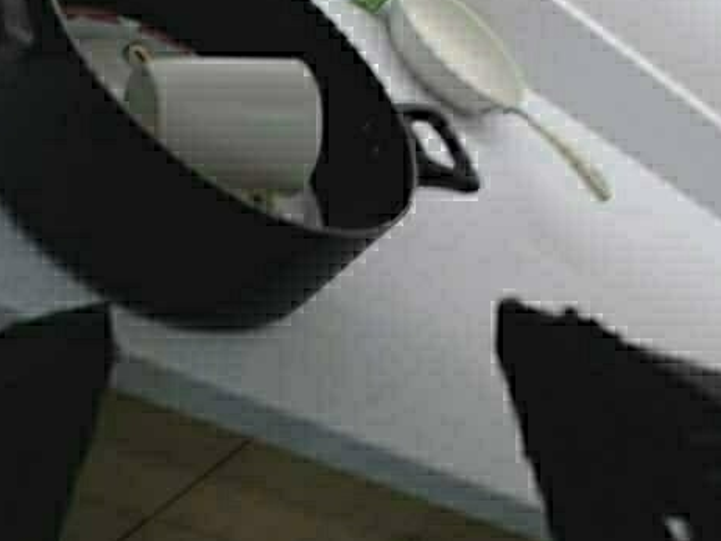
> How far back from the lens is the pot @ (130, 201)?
443 mm
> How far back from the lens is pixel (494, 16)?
997 mm
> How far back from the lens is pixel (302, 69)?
526 mm
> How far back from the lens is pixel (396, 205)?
551 mm
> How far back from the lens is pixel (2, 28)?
431 mm
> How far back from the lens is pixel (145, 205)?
443 mm
